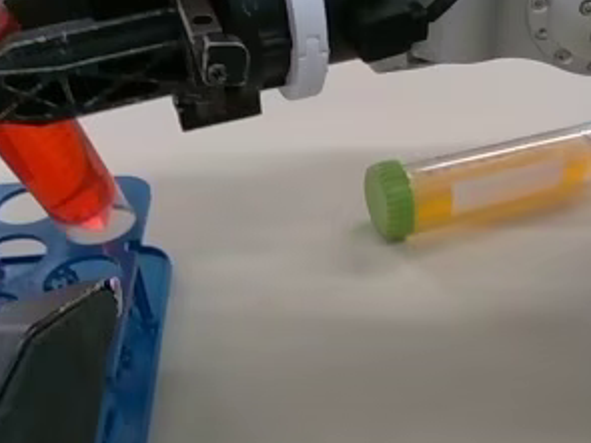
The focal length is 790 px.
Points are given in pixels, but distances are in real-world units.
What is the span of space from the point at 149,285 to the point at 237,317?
0.132 ft

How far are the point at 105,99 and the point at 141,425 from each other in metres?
0.11

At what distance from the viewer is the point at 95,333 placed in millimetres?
91

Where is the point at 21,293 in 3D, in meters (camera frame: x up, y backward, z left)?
(-0.026, -0.282, 0.097)

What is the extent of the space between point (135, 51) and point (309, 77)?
55 mm

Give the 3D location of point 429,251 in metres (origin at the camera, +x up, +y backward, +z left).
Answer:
(-0.014, -0.350, -0.060)

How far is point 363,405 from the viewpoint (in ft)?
0.92

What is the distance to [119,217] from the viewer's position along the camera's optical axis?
0.995ft

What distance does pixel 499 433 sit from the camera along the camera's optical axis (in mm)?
263

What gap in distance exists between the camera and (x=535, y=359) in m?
0.29

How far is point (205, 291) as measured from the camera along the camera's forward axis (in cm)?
34.5

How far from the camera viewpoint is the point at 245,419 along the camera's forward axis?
0.28m

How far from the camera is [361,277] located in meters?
0.34

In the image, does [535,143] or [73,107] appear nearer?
[73,107]

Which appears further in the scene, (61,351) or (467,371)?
(467,371)

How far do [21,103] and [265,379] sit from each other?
5.18 inches

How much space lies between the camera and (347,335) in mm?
313

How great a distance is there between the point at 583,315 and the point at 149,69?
0.19m

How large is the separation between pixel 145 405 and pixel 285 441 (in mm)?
53

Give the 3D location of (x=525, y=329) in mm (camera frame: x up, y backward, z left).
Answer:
(-42, -302, -90)

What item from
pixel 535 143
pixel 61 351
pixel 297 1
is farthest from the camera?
pixel 535 143

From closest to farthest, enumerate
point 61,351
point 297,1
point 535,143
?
point 61,351 → point 297,1 → point 535,143

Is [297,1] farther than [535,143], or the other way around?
[535,143]
